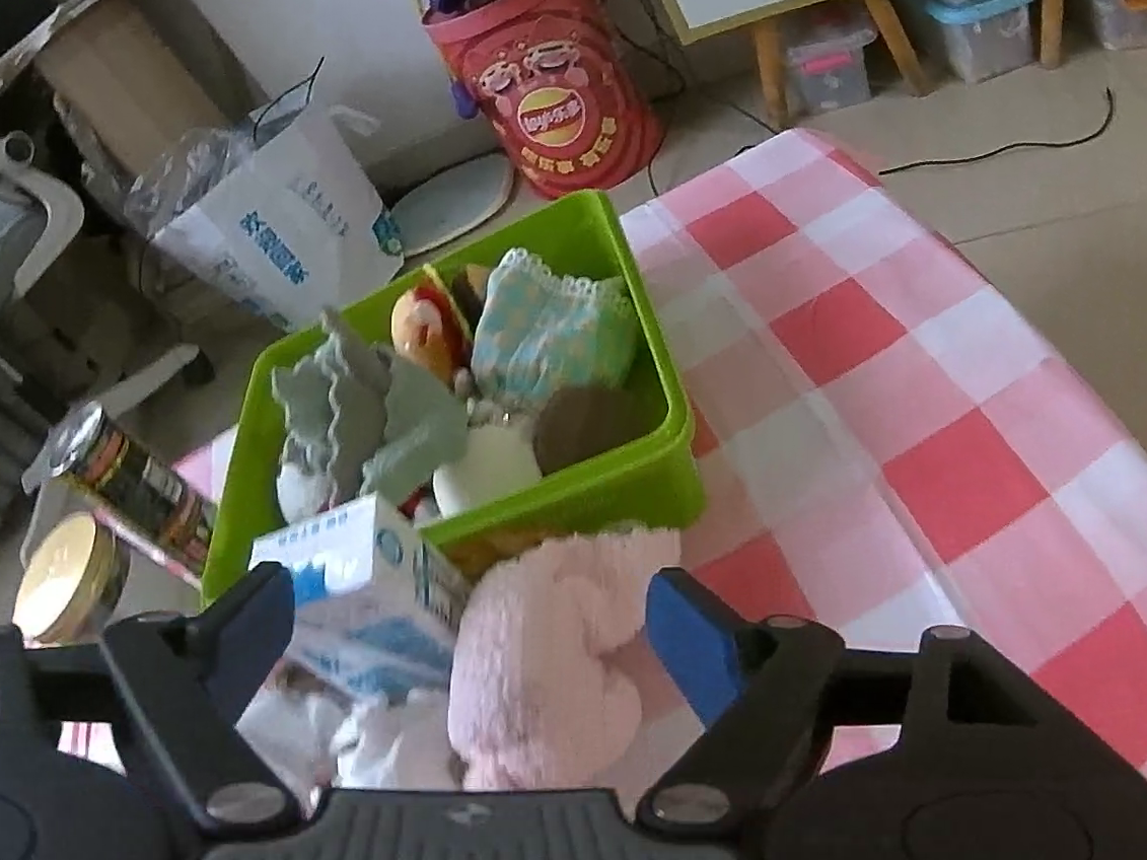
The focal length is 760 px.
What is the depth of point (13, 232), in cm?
106.0
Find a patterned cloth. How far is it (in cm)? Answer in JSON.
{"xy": [552, 330], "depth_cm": 36.7}
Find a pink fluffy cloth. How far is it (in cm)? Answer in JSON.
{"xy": [542, 654], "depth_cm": 24.8}
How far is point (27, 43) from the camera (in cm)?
99.2
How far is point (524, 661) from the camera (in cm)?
24.5
